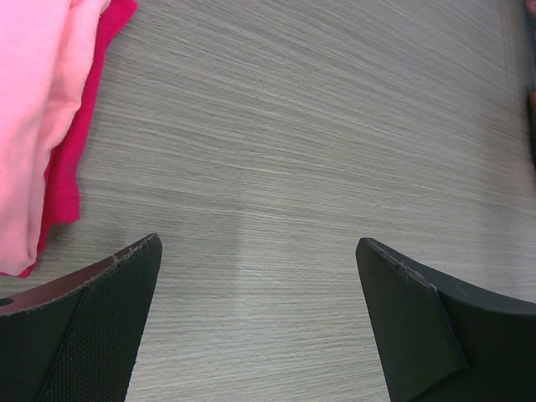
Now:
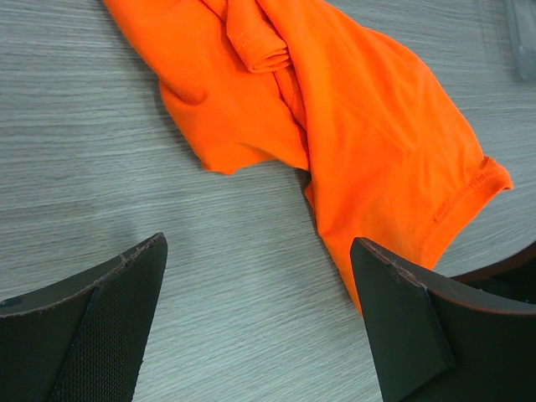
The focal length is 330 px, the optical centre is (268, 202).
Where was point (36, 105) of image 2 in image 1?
[193, 116]
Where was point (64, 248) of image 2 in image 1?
[184, 229]
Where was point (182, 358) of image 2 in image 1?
[246, 351]
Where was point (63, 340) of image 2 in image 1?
on the gripper
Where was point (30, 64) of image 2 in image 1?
[197, 87]
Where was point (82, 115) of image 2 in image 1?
[220, 132]
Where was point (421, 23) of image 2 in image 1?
[469, 127]
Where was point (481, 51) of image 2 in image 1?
[513, 160]
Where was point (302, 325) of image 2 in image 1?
[343, 354]
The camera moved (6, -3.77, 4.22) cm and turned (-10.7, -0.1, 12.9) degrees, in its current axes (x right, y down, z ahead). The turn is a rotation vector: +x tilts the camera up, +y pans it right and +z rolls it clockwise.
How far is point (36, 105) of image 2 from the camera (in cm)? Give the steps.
Match in image 1: (193, 116)
Lens distortion: small
Corrected for the turn = (193, 116) rotated by (10.7, 0.1, -12.9) degrees = (163, 67)
Parallax in x = 163 − 36 = 127 px
Pixels from centre = 163 − 268 = -105 px
Depth = (focal length × move right − pixels from centre × move ahead) / parallax = (330 × 6 − (-105) × 4.22) / 127 = (1980 − (-443.1)) / 127 = 2423.1 / 127 = 19.1 cm
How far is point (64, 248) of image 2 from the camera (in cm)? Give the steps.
Match in image 1: (184, 229)
Lens distortion: small
Corrected for the turn = (184, 229) rotated by (10.7, 0.1, -12.9) degrees = (186, 186)
Parallax in x = 186 − 64 = 122 px
Pixels from centre = 186 − 268 = -82 px
Depth = (focal length × move right − pixels from centre × move ahead) / parallax = (330 × 6 − (-82) × 4.22) / 122 = (1980 − (-346.04)) / 122 = 2326.04 / 122 = 19.1 cm
